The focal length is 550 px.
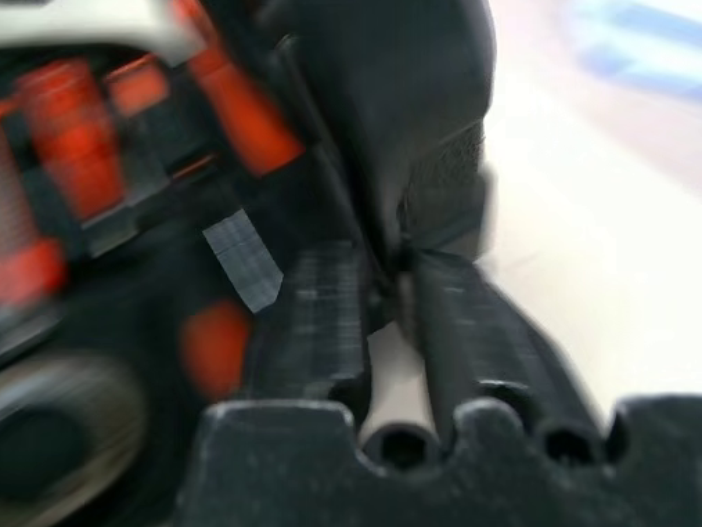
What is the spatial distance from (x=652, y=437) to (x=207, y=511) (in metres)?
0.045

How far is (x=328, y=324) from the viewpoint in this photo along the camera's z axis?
0.247 feet

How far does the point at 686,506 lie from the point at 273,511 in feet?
0.123

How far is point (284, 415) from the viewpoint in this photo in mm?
62

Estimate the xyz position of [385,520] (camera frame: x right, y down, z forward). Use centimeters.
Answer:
(0.3, 2.4, 5.1)

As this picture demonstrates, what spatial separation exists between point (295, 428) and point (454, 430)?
18 millimetres

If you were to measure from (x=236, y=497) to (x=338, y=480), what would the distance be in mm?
10

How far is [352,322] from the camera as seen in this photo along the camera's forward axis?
0.245 ft

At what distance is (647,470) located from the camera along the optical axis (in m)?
0.054

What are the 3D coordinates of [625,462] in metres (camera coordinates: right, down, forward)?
(0.027, 0.020, 0.055)

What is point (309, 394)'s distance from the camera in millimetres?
68

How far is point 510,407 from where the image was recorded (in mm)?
71

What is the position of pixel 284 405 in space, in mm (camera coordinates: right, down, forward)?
(-8, 16, 64)

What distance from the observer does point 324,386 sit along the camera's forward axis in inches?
2.68

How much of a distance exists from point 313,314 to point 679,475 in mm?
46

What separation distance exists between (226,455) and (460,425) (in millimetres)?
26

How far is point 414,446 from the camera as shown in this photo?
6.5 cm

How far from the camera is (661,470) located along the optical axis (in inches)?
2.12
